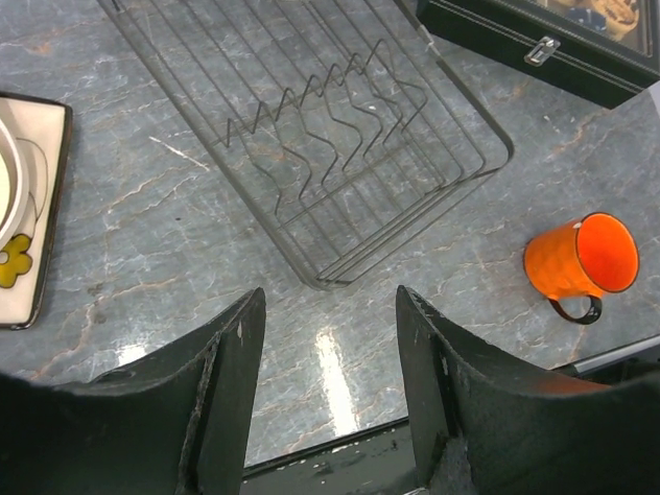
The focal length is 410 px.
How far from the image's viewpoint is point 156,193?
40.5cm

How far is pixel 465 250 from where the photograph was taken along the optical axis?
0.48m

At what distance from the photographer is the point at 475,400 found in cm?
6.6

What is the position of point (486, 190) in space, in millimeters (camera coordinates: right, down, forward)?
(197, -72, 514)

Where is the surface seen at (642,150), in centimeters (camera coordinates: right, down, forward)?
(47.7, -14.7, 61.1)

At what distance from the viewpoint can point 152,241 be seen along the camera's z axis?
0.39 metres

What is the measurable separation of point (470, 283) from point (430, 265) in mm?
54

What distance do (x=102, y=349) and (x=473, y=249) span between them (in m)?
0.40

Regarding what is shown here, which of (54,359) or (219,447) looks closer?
(219,447)

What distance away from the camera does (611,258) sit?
46.1 centimetres

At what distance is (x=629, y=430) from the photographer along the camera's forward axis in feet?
0.12

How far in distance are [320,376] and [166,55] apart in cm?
37.7

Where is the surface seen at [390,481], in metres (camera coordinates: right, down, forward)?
(0.059, 0.230, 0.396)

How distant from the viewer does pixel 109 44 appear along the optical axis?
42.8cm

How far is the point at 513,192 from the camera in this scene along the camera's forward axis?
0.53 m

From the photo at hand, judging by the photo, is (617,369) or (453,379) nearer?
(453,379)

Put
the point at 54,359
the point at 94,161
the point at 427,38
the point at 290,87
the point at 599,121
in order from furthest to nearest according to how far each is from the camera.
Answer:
the point at 599,121 > the point at 290,87 > the point at 427,38 > the point at 94,161 > the point at 54,359

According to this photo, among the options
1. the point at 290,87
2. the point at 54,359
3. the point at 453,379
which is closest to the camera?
the point at 453,379

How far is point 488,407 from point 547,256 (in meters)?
0.46

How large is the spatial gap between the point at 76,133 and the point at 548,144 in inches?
22.65

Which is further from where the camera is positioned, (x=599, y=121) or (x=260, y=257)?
(x=599, y=121)

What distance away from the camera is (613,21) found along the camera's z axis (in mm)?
551

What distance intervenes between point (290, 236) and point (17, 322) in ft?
0.81
